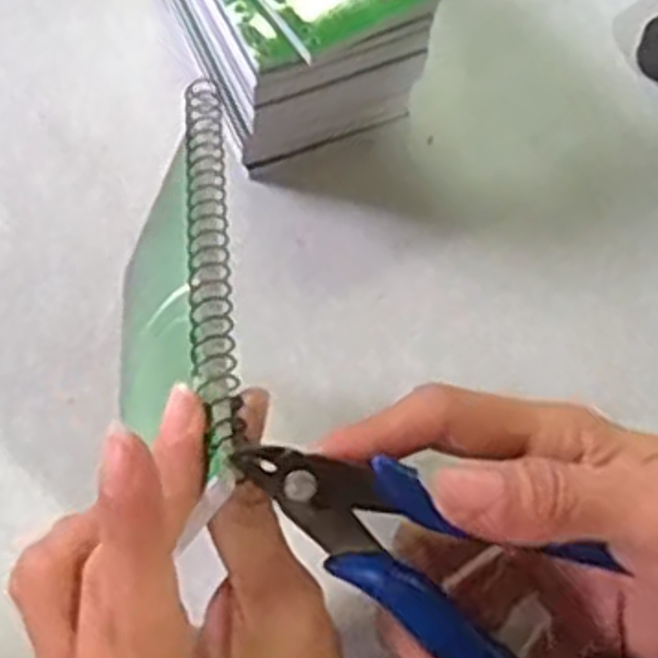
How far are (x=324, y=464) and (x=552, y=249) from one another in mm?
211

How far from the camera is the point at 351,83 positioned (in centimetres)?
42.2

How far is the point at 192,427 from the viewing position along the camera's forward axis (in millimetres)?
253

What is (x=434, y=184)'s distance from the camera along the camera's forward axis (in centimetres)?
45.1

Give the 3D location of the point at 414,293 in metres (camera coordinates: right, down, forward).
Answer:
(0.035, -0.016, 0.429)

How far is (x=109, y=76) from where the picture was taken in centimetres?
47.1

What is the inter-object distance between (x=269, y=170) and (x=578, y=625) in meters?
0.228

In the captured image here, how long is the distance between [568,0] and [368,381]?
0.225 metres

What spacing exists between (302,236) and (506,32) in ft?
0.501

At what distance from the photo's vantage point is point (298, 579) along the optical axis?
0.272 m

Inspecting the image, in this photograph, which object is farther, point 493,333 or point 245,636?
point 493,333

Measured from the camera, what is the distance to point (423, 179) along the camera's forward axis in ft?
1.481

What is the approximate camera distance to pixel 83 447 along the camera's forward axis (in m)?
0.393

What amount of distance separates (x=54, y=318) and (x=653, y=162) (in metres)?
0.266

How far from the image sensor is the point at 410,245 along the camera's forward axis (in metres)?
0.439

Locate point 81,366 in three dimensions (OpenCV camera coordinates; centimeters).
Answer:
(-9.9, 1.5, 40.7)

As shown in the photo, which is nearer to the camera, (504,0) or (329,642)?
(329,642)

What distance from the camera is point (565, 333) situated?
16.49 inches

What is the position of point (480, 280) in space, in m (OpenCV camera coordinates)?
(0.063, -0.021, 0.431)

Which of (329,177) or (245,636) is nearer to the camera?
(245,636)

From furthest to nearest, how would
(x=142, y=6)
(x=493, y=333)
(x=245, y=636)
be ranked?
1. (x=142, y=6)
2. (x=493, y=333)
3. (x=245, y=636)

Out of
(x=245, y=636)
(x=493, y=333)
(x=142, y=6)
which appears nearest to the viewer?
(x=245, y=636)

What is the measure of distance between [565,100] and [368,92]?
101 mm
